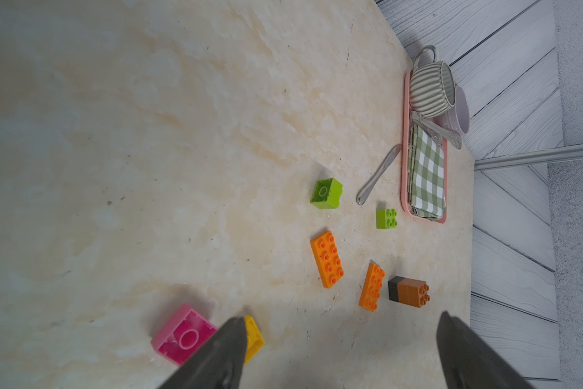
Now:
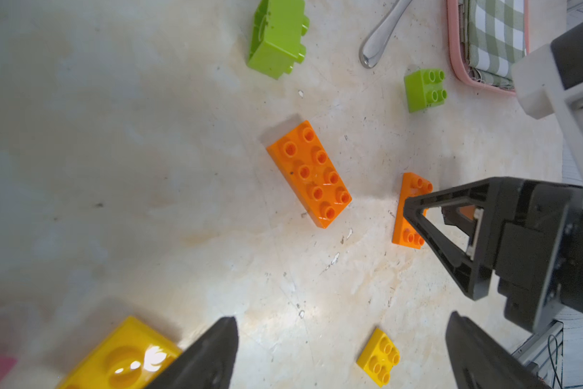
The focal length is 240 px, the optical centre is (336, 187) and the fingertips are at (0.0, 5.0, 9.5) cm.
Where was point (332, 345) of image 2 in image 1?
[318, 364]
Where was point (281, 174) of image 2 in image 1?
[313, 256]
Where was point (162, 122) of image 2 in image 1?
[276, 226]
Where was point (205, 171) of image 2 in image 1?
[285, 250]
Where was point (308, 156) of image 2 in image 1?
[329, 249]
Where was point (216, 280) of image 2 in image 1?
[277, 306]
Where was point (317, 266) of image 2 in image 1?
[320, 310]
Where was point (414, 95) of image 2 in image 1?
[380, 220]
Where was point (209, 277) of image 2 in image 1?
[275, 304]
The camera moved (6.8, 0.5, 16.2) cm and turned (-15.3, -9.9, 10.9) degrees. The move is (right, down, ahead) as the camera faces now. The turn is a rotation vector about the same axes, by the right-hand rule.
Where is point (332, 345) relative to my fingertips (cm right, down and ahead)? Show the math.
In image 1: (318, 364)
Lens distortion: small, but non-square pixels can throw off triangulation
Estimated depth ≈ 18.3 cm
Right of the camera ≈ -0.4 cm
Down from the camera ≈ 11.2 cm
Offset = (right, down, depth) − fingertips = (-0.4, 11.2, 18.3) − (0.0, 5.0, 9.5) = (-0.4, 6.2, 8.8) cm
Would the fingertips close on that exact spot? no
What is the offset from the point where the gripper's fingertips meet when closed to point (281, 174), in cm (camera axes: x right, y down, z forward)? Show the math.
In image 1: (313, 256)
Lens distortion: small
Without the rotation = (313, 256) rotated by (15.3, 9.9, -10.9) degrees = (362, 189)
Parallax in x = 362 − 281 = 81 px
Pixels from centre = 362 − 336 = 26 px
Depth = (focal length × move right − pixels from centre × move ahead) ÷ parallax = (240 × 6.8 − 26 × 16.2) ÷ 81 = (1632 − 421.2) ÷ 81 = 1210.8 ÷ 81 = 14.9 cm
Right of the camera = (x − centre x) × depth ÷ focal length = (281 − 336) × 14.9 ÷ 240 = -3.4 cm
Down from the camera = (y − centre y) × depth ÷ focal length = (174 − 187) × 14.9 ÷ 240 = -0.8 cm
Offset = (right, down, depth) − fingertips = (-3.4, -0.8, 14.9) − (0.0, 5.0, 9.5) = (-3.4, -5.8, 5.4) cm
Would the fingertips close on that exact spot? no
